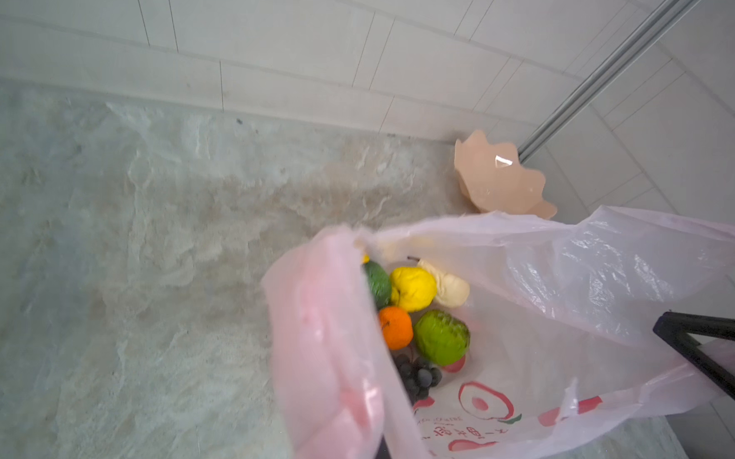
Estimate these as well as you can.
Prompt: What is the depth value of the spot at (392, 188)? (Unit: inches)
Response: about 22.1 in

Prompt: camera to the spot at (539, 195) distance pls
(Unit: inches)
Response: about 27.7 in

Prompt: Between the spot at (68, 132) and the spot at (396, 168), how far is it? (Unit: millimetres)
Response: about 520 mm

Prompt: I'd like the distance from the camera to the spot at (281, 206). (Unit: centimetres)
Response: about 44.5 cm

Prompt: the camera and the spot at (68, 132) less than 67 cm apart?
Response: yep

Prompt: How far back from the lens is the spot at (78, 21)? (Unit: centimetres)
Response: about 37.9 cm

